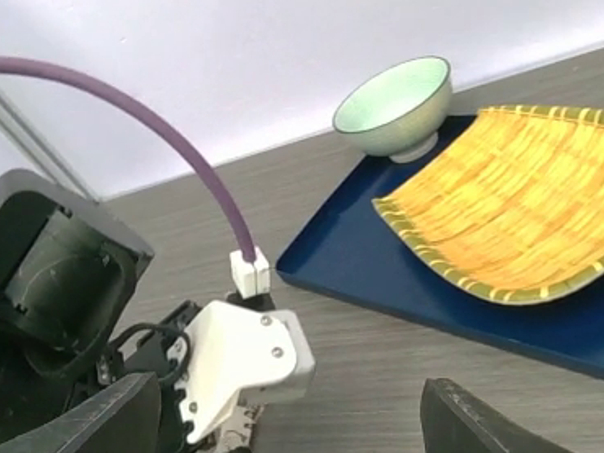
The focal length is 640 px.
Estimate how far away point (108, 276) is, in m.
0.270
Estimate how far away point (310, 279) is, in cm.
54.7
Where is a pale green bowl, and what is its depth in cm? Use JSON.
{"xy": [404, 92], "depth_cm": 58.4}
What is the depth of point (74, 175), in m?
0.957
